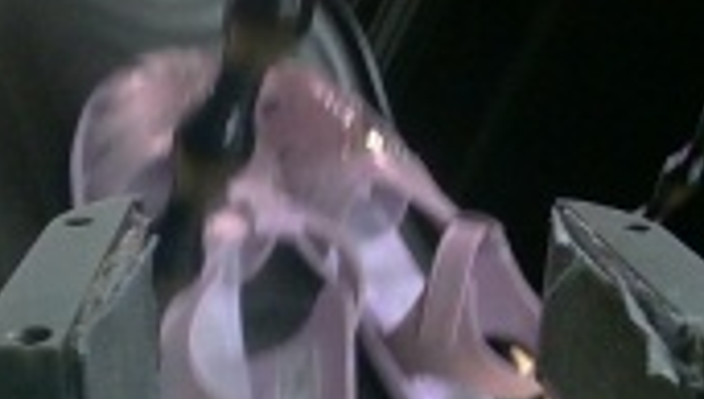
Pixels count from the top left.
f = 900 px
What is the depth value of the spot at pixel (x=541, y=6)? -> 1615 mm.
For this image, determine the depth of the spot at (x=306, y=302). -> 280 mm.
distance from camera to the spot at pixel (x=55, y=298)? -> 79 mm.
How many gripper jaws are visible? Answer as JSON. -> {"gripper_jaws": 2}
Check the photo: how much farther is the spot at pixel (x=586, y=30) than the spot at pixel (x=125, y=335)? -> 1488 mm.
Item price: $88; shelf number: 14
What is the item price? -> The item price is $88.
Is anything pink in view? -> Yes, there is.
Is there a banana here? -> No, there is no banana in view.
